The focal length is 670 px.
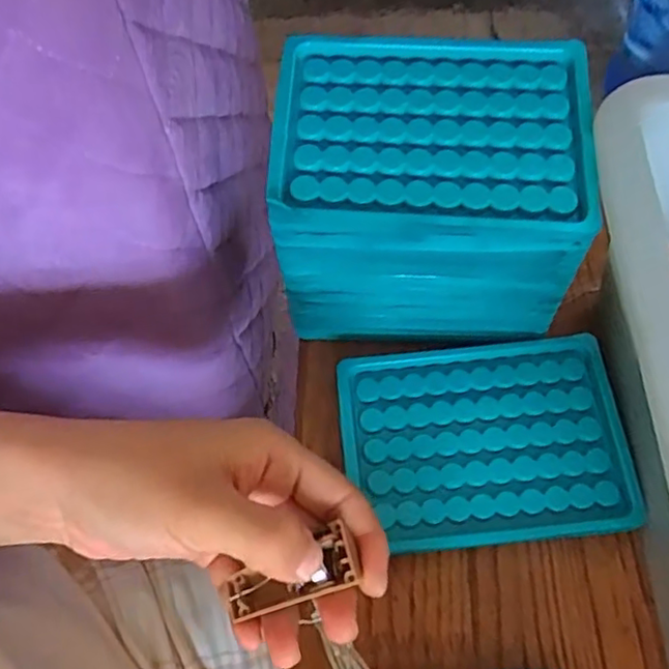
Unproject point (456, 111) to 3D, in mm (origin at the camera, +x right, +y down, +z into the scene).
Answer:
(51, -94, 284)

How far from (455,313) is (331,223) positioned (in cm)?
9.2

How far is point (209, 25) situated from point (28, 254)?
12.7 cm

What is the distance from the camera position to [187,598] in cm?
34.5

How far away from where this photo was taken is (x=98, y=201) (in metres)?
0.262

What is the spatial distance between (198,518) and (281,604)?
0.047m

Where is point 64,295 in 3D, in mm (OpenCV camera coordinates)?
(-122, -18, 304)

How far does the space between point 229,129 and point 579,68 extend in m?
0.166

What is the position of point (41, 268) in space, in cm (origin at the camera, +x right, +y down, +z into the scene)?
(-12.6, -2.8, 29.0)

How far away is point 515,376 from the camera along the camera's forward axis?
1.104 feet

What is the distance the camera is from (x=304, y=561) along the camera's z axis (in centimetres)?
21.9

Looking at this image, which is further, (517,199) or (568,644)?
(568,644)

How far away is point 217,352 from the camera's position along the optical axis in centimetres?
36.6

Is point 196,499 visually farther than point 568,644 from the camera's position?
No

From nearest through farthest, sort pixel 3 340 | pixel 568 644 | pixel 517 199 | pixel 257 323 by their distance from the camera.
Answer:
pixel 517 199 → pixel 568 644 → pixel 3 340 → pixel 257 323

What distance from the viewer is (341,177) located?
0.273m

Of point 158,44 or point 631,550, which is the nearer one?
point 158,44

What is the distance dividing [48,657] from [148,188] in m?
0.208

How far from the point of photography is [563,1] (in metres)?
1.187

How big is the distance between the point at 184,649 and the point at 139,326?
0.161m

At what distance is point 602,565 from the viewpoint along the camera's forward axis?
0.309 m

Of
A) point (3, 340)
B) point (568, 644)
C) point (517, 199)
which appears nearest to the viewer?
point (517, 199)

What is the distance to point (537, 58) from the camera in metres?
0.290
